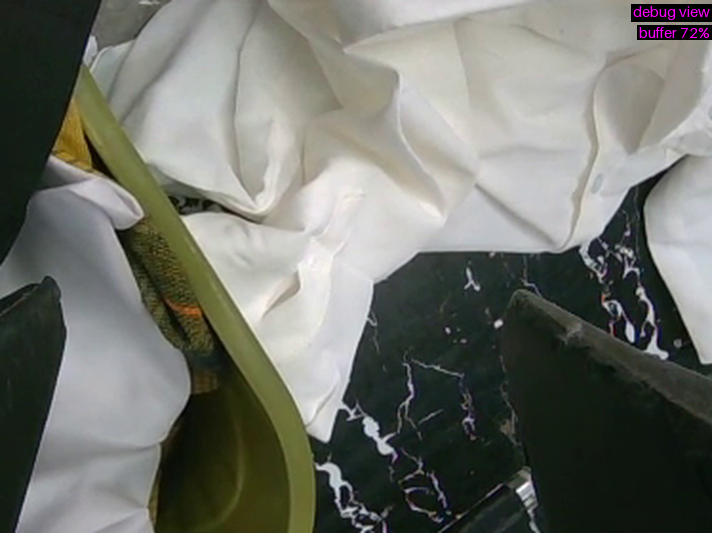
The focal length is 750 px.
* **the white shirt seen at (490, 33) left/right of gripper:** right
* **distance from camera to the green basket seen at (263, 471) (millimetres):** 241
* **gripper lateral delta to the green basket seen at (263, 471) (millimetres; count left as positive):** 6
